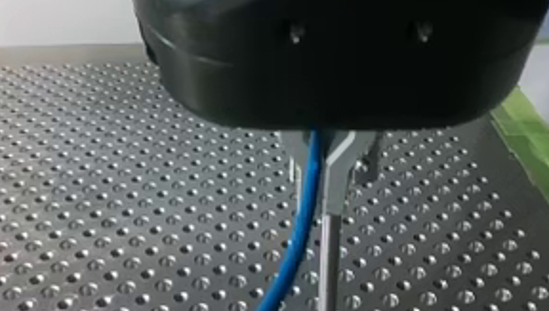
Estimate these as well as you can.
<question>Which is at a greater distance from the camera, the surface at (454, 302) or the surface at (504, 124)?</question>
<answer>The surface at (504, 124), it's more distant.</answer>
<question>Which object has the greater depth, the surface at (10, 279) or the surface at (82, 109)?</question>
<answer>It would be the surface at (82, 109).</answer>
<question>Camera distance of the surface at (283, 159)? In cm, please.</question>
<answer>It's about 43.1 cm away.</answer>
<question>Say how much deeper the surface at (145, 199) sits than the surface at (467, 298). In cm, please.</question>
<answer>Roughly 7.9 cm.</answer>
